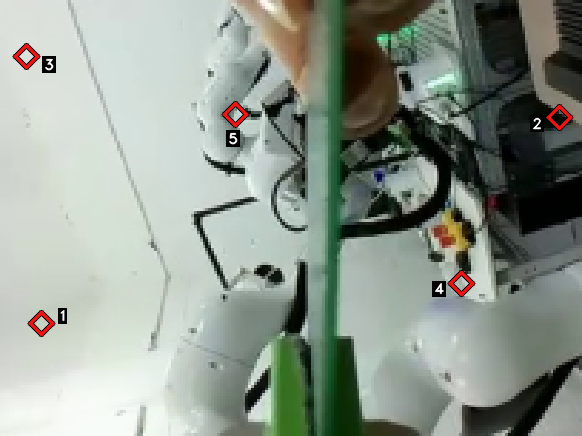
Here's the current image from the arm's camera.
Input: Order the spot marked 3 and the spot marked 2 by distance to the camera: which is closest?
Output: the spot marked 2
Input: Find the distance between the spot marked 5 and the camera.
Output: 1.91 meters
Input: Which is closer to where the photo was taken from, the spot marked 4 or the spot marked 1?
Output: the spot marked 4
